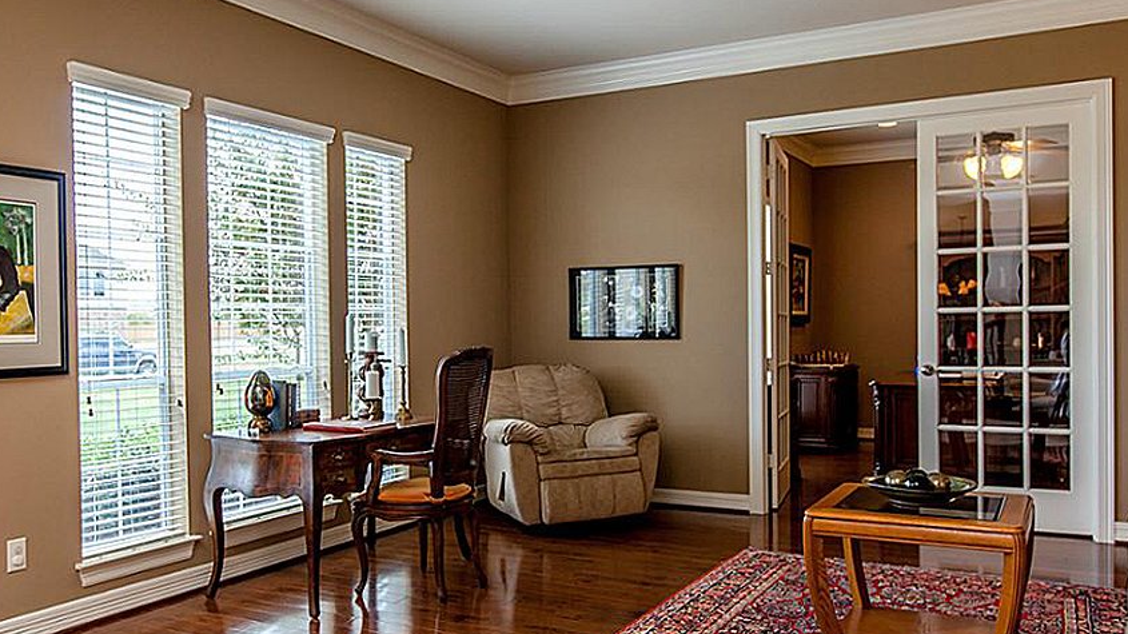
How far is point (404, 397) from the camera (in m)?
6.176
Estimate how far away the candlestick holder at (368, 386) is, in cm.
503.1
